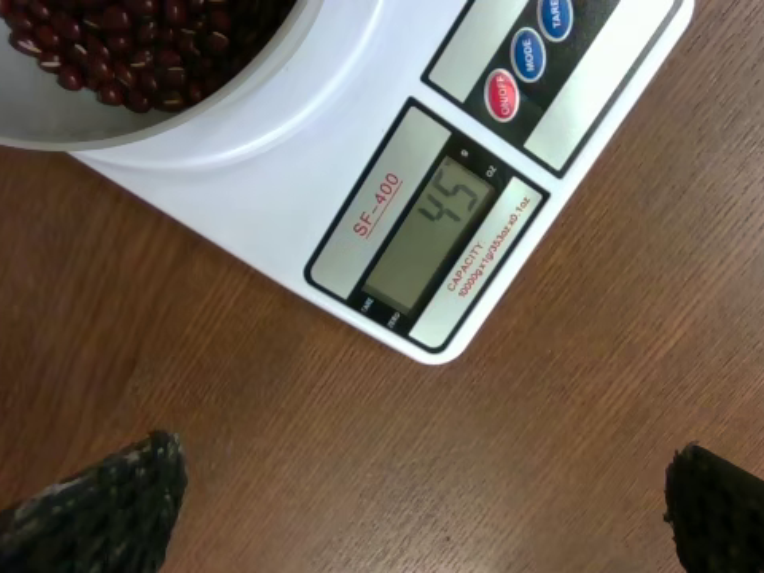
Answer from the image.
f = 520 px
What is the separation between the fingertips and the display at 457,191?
about 3.9in

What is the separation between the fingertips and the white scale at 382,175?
about 3.9in

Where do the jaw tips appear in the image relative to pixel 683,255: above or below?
below

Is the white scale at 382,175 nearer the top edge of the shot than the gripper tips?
yes

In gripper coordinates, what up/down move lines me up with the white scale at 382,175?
1.2in up

